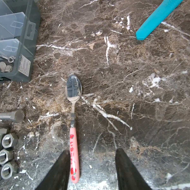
### Lateral shift needed to align the end effector with the spoon at column 73, row 95? (in cm)
3.6 cm to the left.

### Lateral shift needed to align the end effector with the loose screws at column 12, row 115? (in cm)
15.6 cm to the left.

### How far in the gripper's pointing direction does the loose screws at column 12, row 115 lie beyond the fingertips? (in cm)
10.7 cm.

### In the direction the fingers point, how far is the spoon at column 73, row 95 ahead of the jaws? (in cm)
11.8 cm.

